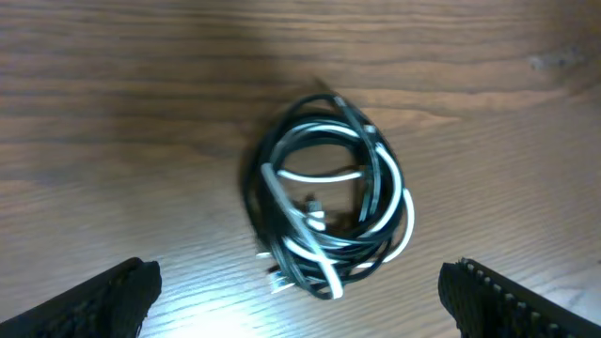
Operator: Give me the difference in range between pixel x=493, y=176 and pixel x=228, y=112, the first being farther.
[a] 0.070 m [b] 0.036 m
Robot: a
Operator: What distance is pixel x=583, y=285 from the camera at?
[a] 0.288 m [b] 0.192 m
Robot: a
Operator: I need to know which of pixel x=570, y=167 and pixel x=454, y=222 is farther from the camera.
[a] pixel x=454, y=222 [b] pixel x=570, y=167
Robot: b
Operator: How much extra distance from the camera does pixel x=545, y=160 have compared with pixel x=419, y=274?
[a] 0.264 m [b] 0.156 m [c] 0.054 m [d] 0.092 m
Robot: c
